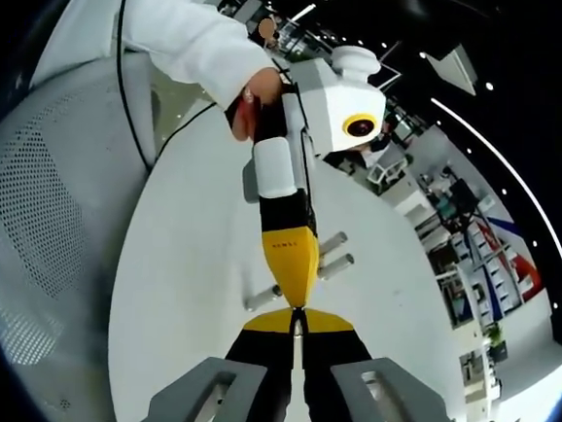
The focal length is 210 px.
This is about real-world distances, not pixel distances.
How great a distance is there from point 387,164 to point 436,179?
233.9 centimetres

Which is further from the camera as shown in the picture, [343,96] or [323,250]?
[323,250]

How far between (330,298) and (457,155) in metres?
5.933

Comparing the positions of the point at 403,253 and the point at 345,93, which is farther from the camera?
the point at 403,253

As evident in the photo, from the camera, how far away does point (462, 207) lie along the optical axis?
2.782 metres

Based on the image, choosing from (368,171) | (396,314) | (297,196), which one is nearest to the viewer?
(297,196)

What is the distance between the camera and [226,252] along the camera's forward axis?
0.843 ft

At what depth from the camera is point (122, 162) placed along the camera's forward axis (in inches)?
8.07

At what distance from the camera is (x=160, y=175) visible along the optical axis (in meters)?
0.262

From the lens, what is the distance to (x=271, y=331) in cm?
8.2

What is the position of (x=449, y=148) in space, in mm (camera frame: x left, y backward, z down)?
(-4380, -3903, -1705)

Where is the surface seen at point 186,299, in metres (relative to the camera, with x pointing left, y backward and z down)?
(0.102, -0.189, 0.093)

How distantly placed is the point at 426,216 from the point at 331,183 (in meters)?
3.646

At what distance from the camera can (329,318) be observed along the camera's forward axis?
0.093 metres

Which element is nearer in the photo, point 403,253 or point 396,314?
point 396,314

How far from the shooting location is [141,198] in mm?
223

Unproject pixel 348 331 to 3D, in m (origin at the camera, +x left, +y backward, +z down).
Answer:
(-0.030, -0.078, 0.054)

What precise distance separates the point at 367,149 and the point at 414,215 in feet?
6.495

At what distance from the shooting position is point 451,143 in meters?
3.863

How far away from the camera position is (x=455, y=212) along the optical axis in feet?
9.468

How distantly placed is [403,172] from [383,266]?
3398 mm

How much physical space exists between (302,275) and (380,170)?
265.9 cm

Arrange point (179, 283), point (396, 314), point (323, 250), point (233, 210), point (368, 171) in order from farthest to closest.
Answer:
point (368, 171)
point (396, 314)
point (323, 250)
point (233, 210)
point (179, 283)
